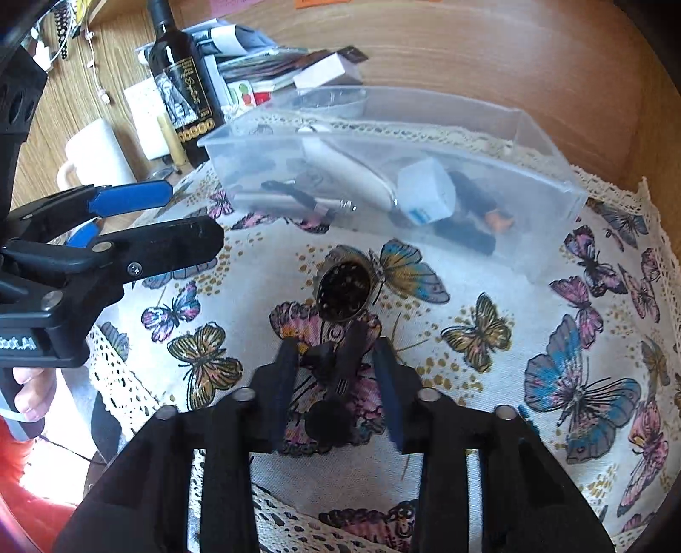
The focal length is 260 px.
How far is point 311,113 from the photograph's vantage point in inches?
10.85

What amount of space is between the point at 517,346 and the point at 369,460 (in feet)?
0.33

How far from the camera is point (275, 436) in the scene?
6.5cm

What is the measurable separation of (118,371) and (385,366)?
0.580 feet

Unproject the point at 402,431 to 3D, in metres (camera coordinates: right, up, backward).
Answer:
(0.020, -0.044, -0.067)

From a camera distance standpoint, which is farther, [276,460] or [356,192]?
[356,192]

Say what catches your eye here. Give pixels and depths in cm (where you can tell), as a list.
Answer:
- clear plastic bin [549,238]
- small white box [425,191]: 13.5 cm
- white mug [98,157]

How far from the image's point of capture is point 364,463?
9.5cm

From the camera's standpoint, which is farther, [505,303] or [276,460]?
[505,303]

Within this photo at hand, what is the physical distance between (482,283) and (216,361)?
16.5cm

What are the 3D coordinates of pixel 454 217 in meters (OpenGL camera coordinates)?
(0.071, 0.038, -0.141)

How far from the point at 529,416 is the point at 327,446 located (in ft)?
0.34

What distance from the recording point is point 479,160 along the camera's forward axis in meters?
0.10

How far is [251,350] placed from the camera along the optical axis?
13.7cm

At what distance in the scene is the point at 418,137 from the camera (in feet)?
0.89

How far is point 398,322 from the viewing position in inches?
5.40

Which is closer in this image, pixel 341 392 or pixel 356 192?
pixel 341 392

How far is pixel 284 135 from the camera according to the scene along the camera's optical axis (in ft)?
0.45
